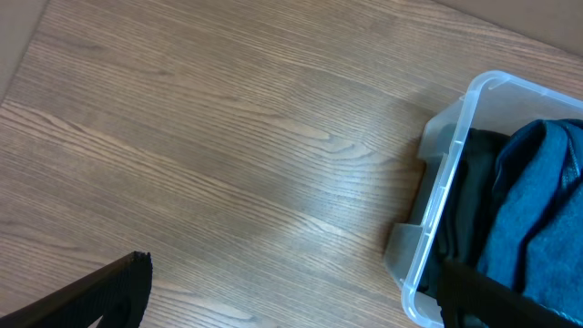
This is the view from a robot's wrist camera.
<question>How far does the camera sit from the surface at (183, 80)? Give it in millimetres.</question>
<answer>443mm.</answer>
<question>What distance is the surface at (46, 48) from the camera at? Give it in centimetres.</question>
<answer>44.3cm.</answer>
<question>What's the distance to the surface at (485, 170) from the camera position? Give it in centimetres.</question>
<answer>32.2cm.</answer>
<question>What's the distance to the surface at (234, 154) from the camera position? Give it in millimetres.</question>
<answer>436mm.</answer>
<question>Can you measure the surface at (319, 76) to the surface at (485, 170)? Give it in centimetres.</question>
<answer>25.3cm.</answer>
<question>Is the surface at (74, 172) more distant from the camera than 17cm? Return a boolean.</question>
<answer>True</answer>
